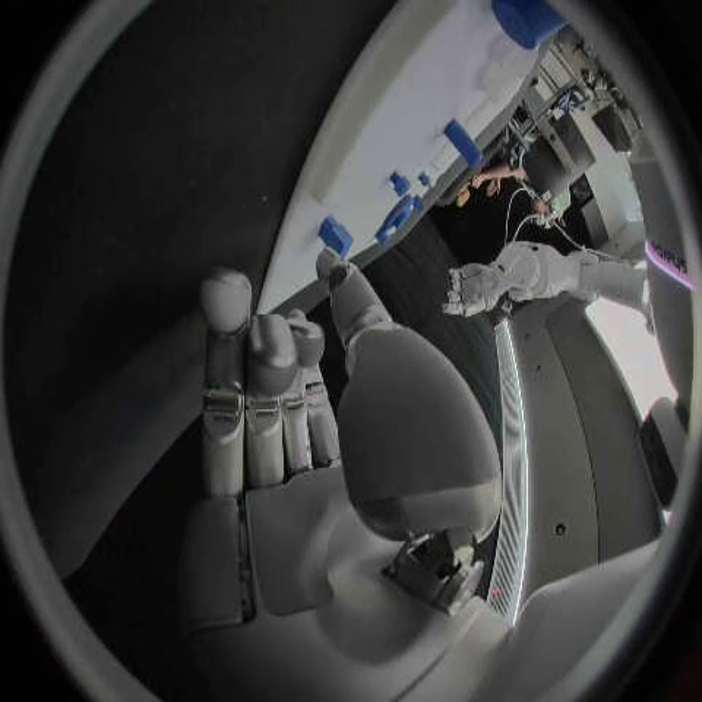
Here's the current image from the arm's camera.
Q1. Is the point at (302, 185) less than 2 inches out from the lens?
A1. No.

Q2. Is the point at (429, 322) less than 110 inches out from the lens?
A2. Yes.

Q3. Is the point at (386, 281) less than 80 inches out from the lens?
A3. Yes.

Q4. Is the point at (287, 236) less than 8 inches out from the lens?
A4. Yes.

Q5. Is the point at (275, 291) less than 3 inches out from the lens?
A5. No.

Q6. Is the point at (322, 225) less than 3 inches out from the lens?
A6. No.

